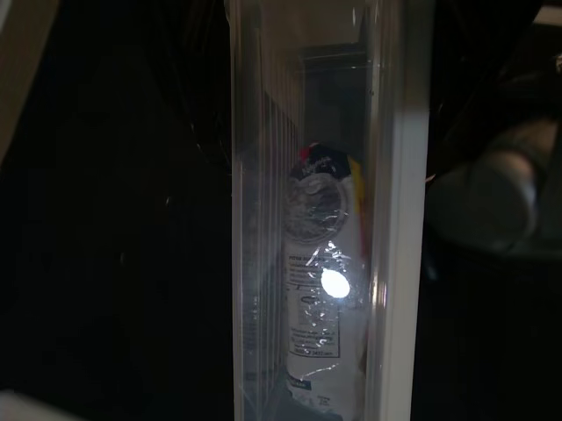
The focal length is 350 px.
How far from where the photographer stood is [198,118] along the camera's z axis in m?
0.081

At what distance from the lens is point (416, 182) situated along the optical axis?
0.094m

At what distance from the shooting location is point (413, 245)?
0.102 metres

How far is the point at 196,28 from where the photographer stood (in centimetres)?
7.0

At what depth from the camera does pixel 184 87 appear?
7.3 centimetres

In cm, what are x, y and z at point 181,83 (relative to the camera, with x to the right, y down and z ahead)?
(-2.1, -2.7, 7.3)

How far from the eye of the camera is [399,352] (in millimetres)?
112

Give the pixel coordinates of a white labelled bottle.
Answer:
(320, 290)

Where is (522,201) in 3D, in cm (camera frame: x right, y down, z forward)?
(14.6, -0.8, 20.9)

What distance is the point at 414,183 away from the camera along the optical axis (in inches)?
3.68

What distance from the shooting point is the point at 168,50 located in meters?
0.066
